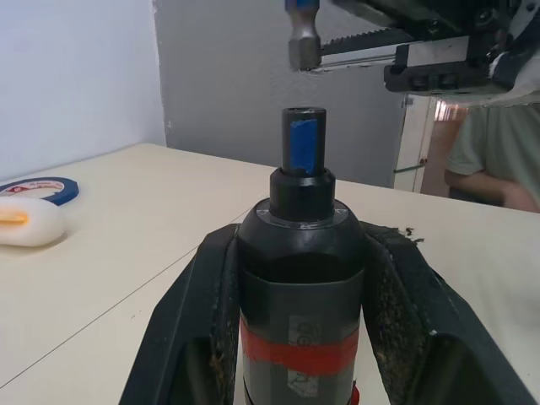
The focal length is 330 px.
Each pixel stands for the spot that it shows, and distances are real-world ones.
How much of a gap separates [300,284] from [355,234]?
0.018 metres

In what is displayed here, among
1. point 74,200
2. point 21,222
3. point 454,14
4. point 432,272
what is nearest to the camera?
point 432,272

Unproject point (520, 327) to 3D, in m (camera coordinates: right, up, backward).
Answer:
(0.187, -0.093, -0.246)

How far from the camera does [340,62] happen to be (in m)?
0.130

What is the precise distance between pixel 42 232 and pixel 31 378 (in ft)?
0.577

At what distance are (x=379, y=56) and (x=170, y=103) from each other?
748 millimetres

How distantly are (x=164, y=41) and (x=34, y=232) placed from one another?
56.8cm

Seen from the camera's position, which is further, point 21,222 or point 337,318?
point 21,222

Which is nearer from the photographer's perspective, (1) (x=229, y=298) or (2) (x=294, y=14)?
(1) (x=229, y=298)

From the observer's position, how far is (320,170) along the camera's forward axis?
0.079 m

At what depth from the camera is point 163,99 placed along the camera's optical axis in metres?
0.792

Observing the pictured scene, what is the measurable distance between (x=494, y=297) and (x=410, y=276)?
0.274 m

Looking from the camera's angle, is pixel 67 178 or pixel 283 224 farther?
pixel 67 178

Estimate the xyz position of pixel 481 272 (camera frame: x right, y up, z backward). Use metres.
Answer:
(0.198, -0.065, -0.310)

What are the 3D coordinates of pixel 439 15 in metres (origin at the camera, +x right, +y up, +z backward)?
(0.049, 0.054, -0.095)

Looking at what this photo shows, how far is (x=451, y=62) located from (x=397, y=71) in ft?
0.059

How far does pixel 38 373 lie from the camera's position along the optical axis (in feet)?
0.671

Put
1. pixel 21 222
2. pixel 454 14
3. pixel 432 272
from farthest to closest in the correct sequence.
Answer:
1. pixel 21 222
2. pixel 454 14
3. pixel 432 272

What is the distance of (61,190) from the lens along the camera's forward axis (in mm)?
484

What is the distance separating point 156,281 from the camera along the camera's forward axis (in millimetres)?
296

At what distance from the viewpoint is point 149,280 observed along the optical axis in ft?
0.976

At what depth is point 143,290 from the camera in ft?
0.928

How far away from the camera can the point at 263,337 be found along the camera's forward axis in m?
0.085
